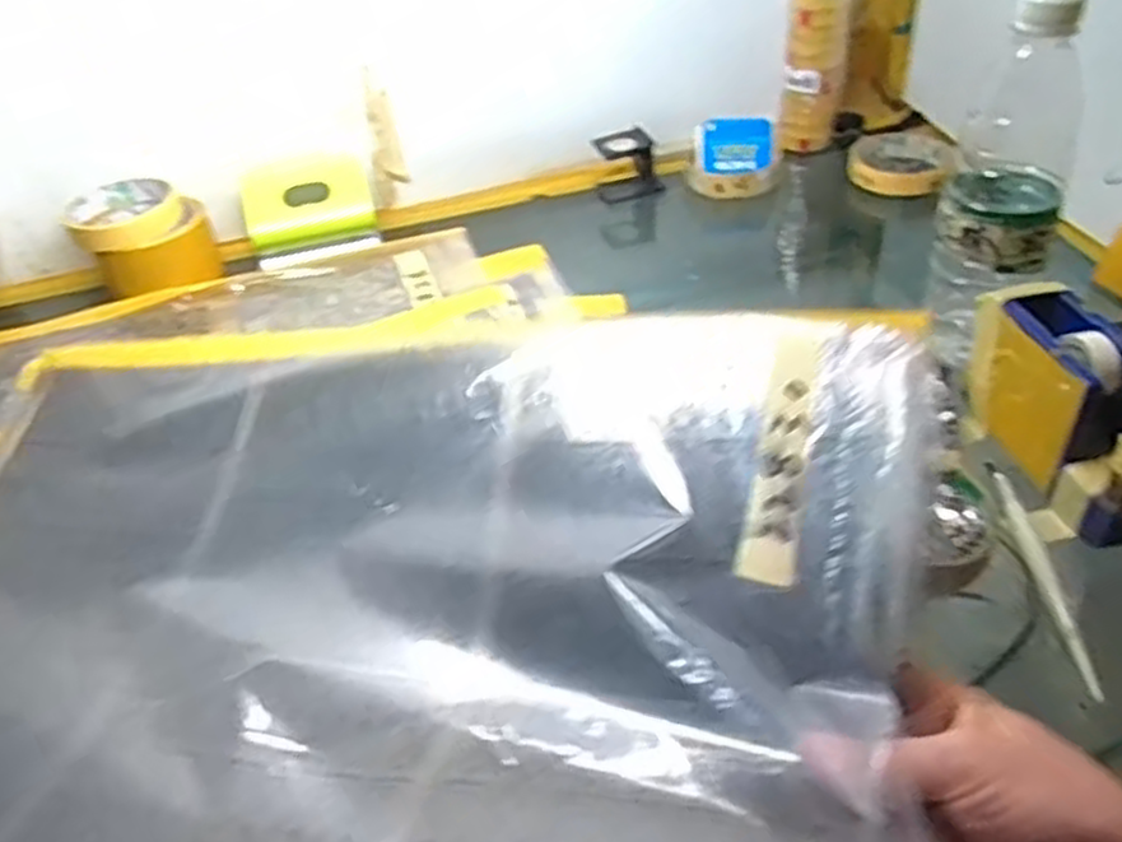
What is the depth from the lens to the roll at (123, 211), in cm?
72.5
